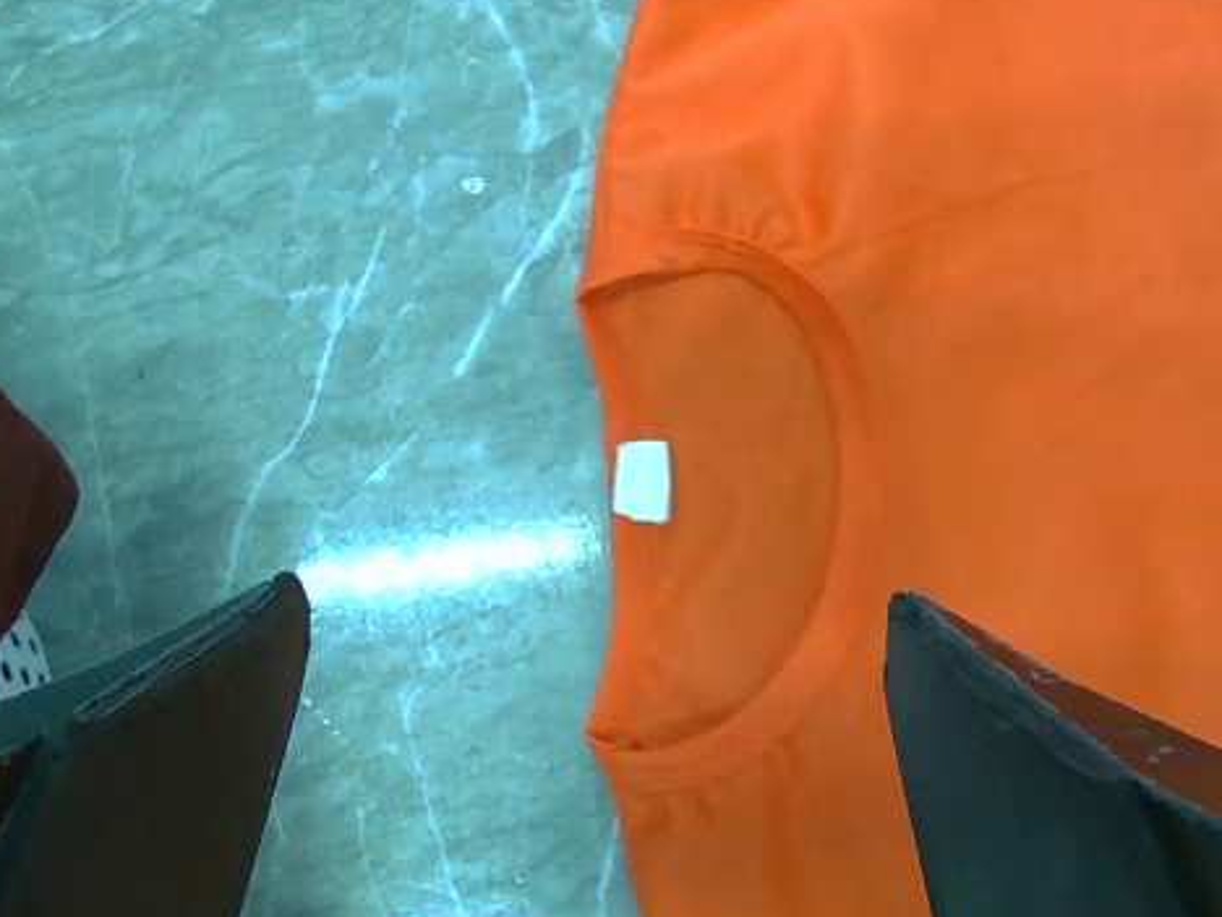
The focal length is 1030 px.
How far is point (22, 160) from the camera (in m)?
0.349
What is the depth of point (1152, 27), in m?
0.356
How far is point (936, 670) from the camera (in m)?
0.123
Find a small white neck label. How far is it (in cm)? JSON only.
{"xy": [641, 458], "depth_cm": 33.1}
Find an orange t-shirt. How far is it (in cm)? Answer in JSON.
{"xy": [1030, 275], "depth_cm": 34.1}
